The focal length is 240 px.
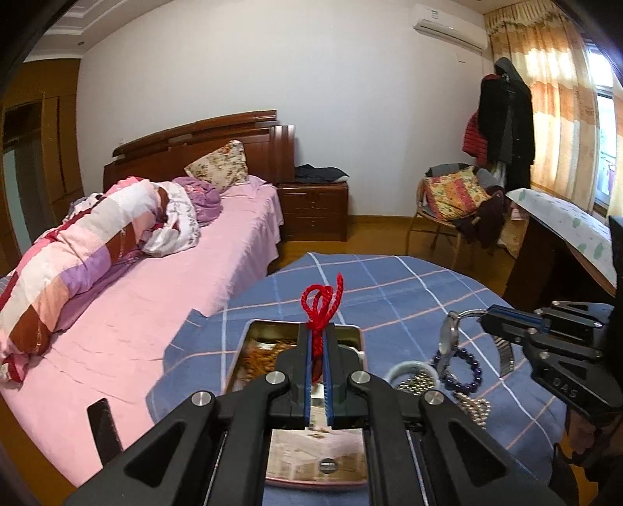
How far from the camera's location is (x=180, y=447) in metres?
0.04

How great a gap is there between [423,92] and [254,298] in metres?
2.34

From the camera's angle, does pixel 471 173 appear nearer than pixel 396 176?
Yes

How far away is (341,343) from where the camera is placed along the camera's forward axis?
31.3cm

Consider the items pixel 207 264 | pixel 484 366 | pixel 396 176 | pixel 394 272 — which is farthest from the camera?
pixel 396 176

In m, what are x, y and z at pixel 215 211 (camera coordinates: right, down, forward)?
(-0.532, -0.310, 1.195)

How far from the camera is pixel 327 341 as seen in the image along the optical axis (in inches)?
4.01

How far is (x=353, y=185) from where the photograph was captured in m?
2.10

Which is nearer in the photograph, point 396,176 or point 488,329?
point 488,329

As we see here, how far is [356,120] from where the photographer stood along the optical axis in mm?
1771

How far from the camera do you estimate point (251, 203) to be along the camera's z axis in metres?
1.41

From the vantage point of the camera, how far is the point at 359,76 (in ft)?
5.08

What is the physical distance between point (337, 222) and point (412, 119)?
4.059ft

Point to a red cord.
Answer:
[321,302]

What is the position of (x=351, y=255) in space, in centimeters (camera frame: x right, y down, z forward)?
(8.3, -3.0, 52.6)

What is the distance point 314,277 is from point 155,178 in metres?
2.05

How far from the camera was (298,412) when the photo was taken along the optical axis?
6.6 cm

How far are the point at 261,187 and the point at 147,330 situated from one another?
140.4 centimetres
